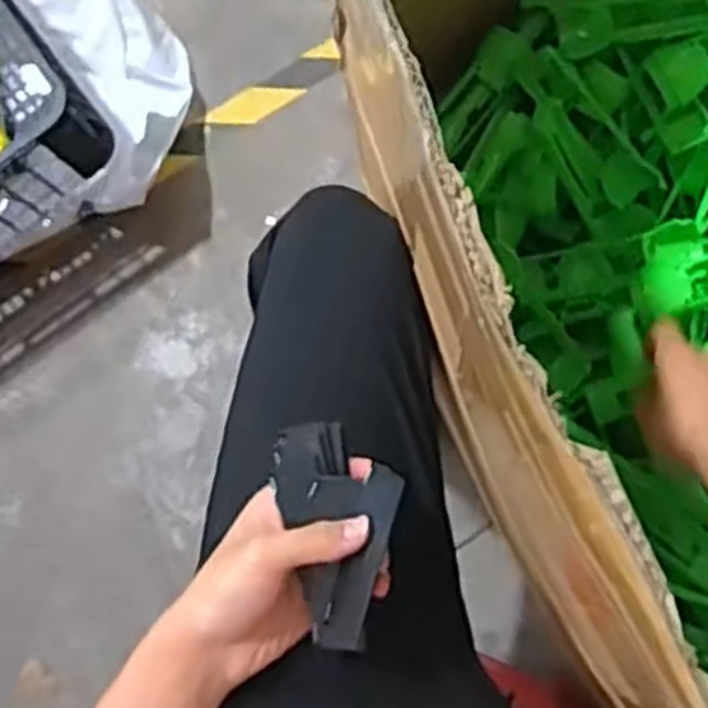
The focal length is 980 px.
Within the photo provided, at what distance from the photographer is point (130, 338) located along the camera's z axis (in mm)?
1233

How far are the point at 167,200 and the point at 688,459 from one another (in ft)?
2.683

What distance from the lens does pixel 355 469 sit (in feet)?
1.915

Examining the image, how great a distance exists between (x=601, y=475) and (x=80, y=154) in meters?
0.824

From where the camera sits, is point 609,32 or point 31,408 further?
point 31,408

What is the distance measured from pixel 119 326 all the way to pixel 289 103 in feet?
1.179

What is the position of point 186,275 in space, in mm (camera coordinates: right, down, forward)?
(-207, -101, 1234)

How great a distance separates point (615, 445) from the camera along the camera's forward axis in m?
0.895

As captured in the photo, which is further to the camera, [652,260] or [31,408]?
[31,408]

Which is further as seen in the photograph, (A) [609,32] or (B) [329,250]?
(A) [609,32]

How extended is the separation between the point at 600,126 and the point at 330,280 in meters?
0.322

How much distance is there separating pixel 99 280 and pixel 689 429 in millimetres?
825

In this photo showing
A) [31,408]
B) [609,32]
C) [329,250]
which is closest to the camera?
[329,250]

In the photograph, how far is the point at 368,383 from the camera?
0.645 metres

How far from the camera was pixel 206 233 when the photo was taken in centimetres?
124.5

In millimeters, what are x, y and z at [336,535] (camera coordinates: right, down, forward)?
(-8, 96, 557)

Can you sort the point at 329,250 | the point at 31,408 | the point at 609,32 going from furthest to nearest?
the point at 31,408 → the point at 609,32 → the point at 329,250

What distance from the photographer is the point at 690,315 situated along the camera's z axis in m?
0.820

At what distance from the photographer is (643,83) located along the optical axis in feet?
2.610

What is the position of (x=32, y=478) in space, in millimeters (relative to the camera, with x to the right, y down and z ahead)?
(-376, 139, 1219)

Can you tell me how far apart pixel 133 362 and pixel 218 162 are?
0.273m

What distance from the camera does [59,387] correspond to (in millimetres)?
1234

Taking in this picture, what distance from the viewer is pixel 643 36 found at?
768 millimetres
